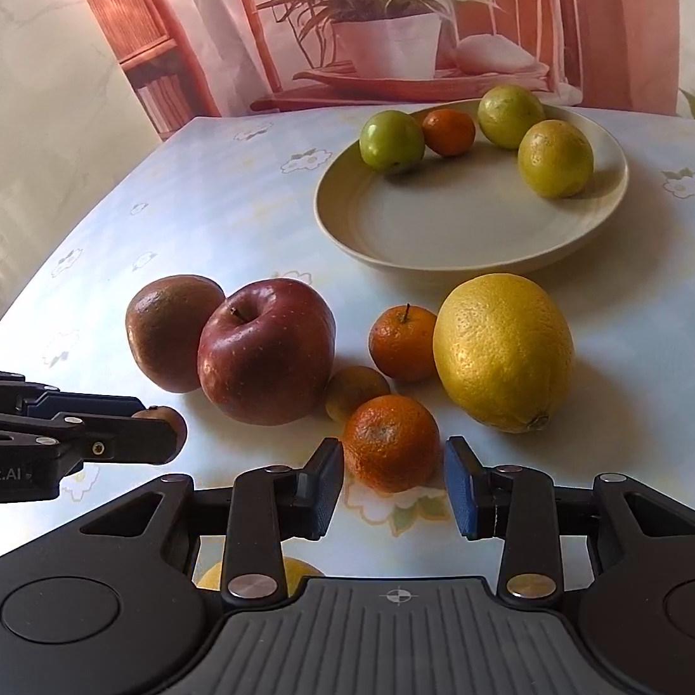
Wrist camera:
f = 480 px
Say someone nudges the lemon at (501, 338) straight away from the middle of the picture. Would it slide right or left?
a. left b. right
b
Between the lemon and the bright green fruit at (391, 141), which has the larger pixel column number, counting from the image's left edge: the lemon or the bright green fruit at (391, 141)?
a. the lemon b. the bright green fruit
a
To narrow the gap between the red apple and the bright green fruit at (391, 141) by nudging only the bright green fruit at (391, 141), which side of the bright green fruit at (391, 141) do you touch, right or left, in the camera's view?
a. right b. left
a
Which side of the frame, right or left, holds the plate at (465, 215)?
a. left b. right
b
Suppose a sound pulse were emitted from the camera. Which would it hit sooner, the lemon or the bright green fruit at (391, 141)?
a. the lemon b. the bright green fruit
a
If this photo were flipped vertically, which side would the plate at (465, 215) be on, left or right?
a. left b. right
b
